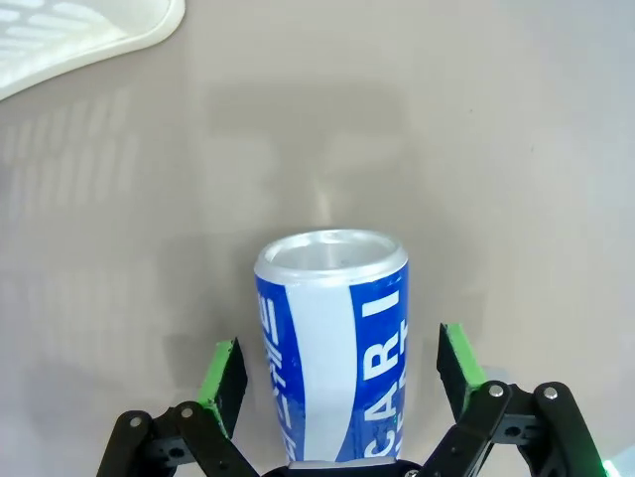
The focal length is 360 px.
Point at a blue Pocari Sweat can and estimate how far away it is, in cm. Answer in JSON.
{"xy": [331, 287], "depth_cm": 9.7}
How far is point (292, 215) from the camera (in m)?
0.143
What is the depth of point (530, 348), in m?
0.173
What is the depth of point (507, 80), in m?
0.136
